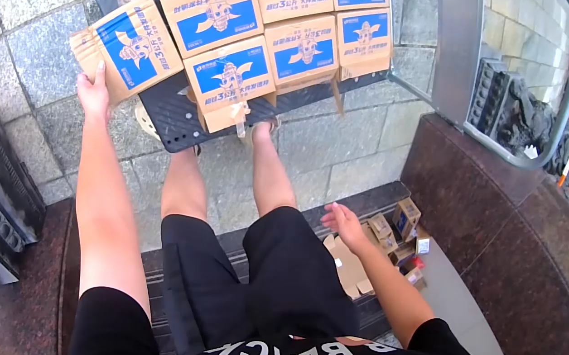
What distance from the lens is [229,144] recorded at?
1106 mm

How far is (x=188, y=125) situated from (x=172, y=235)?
35.6 cm

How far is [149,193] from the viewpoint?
1.095 meters

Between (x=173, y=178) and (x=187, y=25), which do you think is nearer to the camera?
(x=187, y=25)

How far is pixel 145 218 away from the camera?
119.0 cm

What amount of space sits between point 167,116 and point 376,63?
25.44 inches

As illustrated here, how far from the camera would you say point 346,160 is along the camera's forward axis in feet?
4.830

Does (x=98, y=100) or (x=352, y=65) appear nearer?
(x=98, y=100)

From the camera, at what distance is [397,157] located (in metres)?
1.672

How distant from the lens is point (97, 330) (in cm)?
19.6

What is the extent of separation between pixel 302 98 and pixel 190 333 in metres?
0.739

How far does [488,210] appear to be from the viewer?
115.7cm

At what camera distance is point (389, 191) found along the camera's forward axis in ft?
5.759

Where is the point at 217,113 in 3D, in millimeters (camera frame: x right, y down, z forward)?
(-163, -160, 670)

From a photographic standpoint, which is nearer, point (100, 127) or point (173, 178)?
point (100, 127)

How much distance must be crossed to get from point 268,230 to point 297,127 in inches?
24.40

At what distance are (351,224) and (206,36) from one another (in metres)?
0.528

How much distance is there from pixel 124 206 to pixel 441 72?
805 mm

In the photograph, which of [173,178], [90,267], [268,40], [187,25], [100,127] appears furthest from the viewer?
[173,178]

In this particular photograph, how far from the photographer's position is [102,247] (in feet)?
0.952

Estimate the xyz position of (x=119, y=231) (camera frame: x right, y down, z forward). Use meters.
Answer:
(-0.214, 0.073, 0.317)

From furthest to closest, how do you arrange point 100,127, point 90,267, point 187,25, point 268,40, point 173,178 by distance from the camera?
point 173,178, point 268,40, point 187,25, point 100,127, point 90,267

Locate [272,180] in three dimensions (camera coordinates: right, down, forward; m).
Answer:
(-0.036, 0.008, 0.850)
